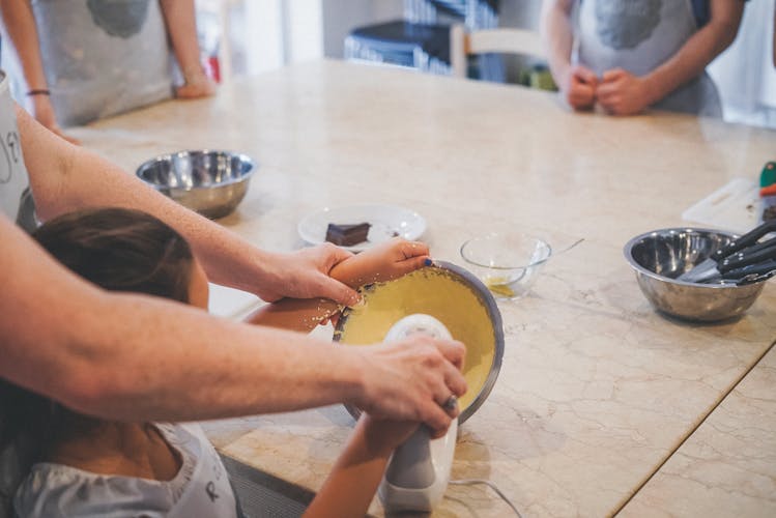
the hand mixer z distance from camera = 4.3ft.
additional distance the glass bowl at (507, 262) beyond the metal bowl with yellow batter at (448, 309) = 1.0ft.
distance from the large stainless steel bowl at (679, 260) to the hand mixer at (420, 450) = 1.9ft.
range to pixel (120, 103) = 8.2ft.
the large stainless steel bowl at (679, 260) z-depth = 5.7ft.
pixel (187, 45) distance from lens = 8.4ft.
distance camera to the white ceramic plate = 6.3ft.
